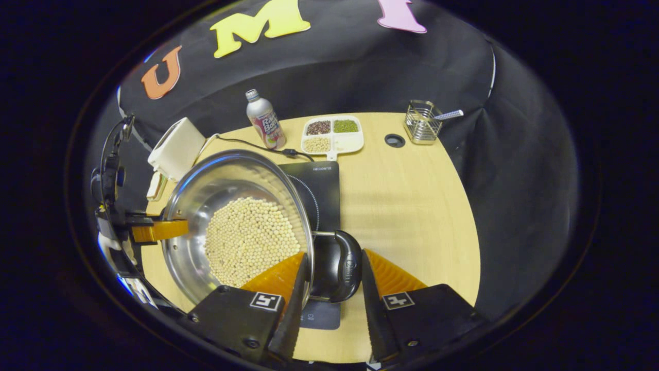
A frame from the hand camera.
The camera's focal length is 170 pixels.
Tell me the distance from the viewpoint to point (382, 225). 0.280 metres.
Tell me the depth offset from point (296, 79) to point (469, 193). 0.239 metres.
Find the distance between point (188, 199) and the camera. 0.207 metres.
What's the depth of point (417, 282) in this frame? 0.081 metres.
Range to point (332, 253)? 0.210 metres.
Would point (256, 147) be more than 0.19 metres from the camera in this shot? Return a boolean. True
